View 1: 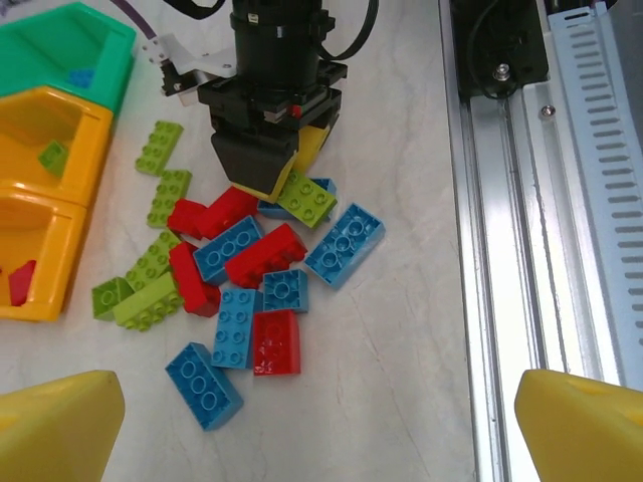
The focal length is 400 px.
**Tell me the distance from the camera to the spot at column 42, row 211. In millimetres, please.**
403

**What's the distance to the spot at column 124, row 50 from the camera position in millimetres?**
475

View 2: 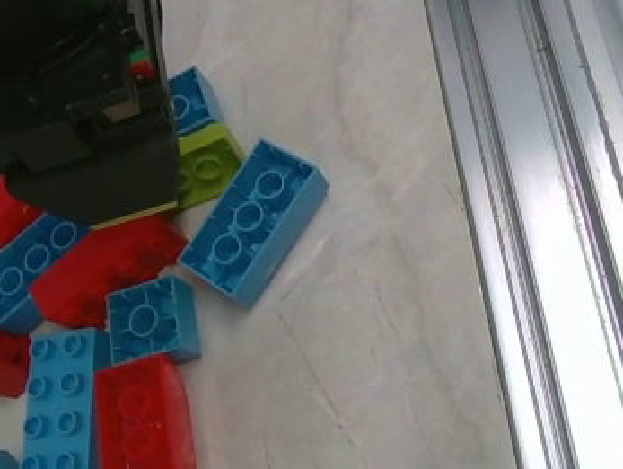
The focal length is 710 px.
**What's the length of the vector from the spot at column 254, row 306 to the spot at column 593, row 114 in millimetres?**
162

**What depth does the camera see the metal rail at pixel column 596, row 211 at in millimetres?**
273

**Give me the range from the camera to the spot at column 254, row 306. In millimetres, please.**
302

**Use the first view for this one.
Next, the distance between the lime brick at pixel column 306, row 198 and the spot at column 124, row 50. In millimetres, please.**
337

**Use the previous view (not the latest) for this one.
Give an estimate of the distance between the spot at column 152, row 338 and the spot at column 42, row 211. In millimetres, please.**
183

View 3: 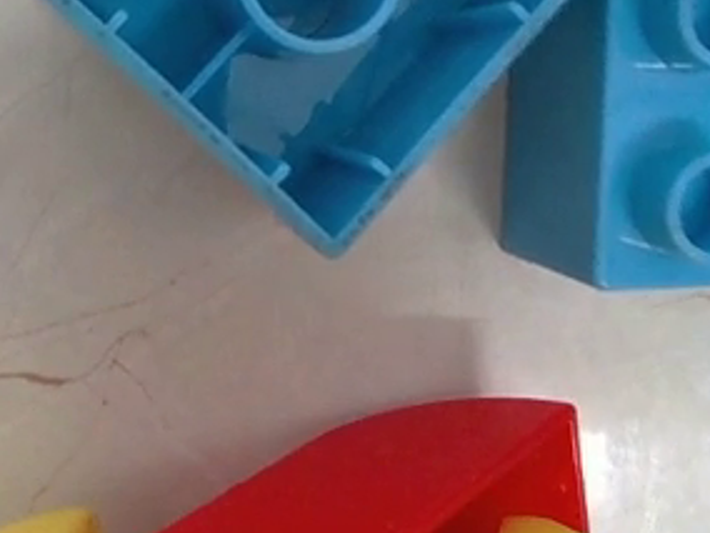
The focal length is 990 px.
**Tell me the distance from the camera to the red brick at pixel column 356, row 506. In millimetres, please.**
84

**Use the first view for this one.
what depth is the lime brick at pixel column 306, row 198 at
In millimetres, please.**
321

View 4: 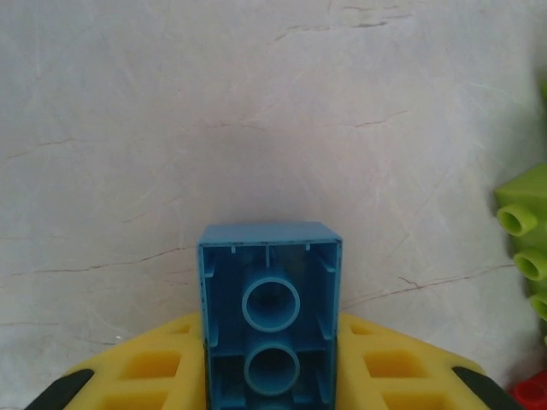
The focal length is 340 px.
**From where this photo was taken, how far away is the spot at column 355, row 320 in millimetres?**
84

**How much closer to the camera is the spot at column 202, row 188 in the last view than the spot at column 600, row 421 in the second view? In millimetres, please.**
155

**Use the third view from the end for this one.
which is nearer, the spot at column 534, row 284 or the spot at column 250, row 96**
spot at column 534, row 284

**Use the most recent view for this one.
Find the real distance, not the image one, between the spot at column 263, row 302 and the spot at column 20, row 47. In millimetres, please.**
87

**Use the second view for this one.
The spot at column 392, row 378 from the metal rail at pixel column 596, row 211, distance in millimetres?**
103

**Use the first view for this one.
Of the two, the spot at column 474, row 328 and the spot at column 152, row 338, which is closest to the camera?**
spot at column 474, row 328

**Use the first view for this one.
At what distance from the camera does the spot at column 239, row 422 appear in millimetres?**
312

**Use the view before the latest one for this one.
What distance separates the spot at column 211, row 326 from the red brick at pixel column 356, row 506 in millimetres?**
23

